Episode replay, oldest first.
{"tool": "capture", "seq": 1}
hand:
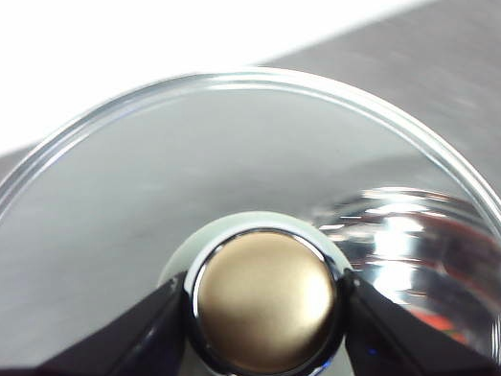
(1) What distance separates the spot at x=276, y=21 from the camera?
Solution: Roughly 76.4 centimeters from the viewpoint.
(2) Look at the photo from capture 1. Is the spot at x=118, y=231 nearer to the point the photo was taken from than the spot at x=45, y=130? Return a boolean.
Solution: True
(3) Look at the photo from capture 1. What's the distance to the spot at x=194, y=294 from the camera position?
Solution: Around 11.2 centimeters.
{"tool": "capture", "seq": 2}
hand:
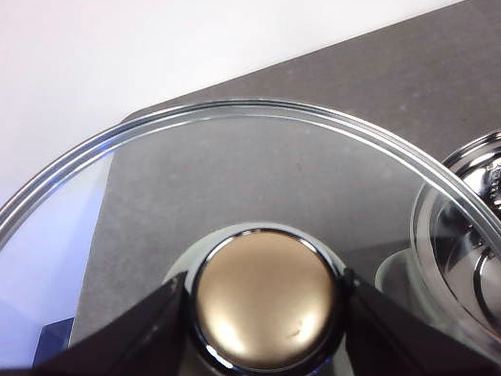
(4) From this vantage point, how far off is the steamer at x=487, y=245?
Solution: Approximately 17.3 centimeters.
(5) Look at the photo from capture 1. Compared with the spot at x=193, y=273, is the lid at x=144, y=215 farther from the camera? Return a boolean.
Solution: True
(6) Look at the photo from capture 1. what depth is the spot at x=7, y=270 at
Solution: 60.4 centimeters.
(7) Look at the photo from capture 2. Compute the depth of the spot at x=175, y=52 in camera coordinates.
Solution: Depth: 80.2 centimeters.
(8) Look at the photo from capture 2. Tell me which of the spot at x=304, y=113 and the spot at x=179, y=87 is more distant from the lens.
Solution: The spot at x=179, y=87 is the farther one.
